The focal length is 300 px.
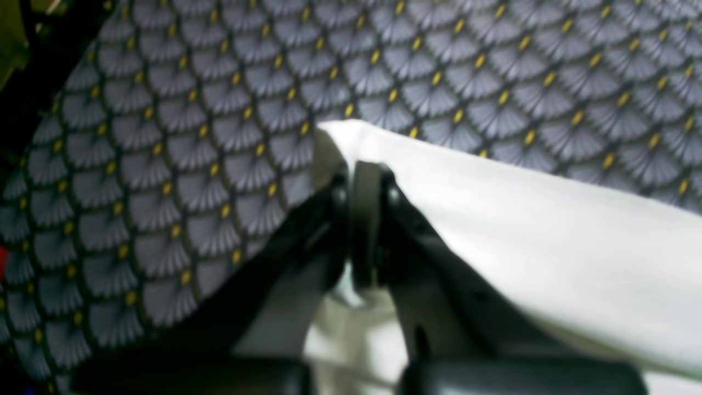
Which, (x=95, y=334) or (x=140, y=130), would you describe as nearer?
(x=95, y=334)

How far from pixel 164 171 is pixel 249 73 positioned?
0.08m

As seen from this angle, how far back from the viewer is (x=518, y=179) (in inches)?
5.82

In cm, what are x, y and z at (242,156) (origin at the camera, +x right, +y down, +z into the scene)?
(-6.4, -2.5, 16.8)

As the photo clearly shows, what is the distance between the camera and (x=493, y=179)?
148mm

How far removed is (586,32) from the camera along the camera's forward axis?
171 millimetres

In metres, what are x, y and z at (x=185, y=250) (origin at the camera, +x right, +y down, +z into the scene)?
(-0.089, 0.026, 0.155)

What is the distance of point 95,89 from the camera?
0.632 ft

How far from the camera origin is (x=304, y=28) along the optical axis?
0.625 ft

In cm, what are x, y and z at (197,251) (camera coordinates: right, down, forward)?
(-8.3, 2.6, 15.4)

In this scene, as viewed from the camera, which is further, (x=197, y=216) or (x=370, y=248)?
(x=197, y=216)

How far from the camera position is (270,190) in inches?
6.28

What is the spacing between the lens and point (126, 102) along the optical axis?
0.19 metres

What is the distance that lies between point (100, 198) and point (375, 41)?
0.19 metres

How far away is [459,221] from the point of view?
14.3cm

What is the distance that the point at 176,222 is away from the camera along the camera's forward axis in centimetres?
16.0

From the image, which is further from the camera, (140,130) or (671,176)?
(140,130)

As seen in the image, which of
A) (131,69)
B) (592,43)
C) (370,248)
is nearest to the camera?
(370,248)

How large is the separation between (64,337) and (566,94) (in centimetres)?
29.1

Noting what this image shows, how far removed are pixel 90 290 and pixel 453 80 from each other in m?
0.23

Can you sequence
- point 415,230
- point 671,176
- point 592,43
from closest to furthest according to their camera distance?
1. point 415,230
2. point 671,176
3. point 592,43

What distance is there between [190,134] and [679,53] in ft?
0.92

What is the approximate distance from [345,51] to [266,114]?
0.06 meters
